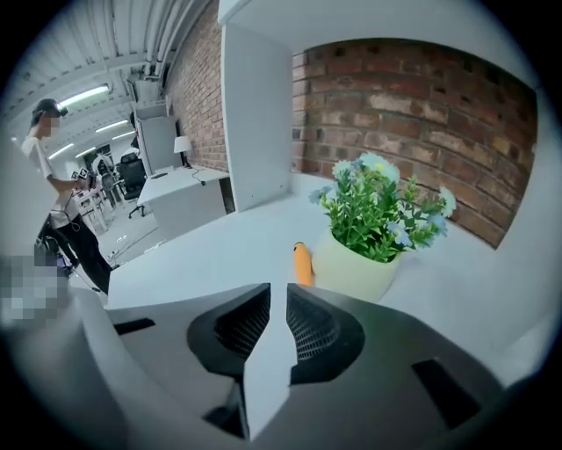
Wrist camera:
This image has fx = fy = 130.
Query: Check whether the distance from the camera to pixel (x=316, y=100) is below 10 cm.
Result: Nope
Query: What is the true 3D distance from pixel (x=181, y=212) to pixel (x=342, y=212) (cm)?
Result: 88.7 cm
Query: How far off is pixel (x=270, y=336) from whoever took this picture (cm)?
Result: 12.8 cm
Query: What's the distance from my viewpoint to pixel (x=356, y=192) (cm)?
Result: 14.1 cm
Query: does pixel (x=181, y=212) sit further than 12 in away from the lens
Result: Yep
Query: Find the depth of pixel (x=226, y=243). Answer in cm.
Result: 26.5 cm
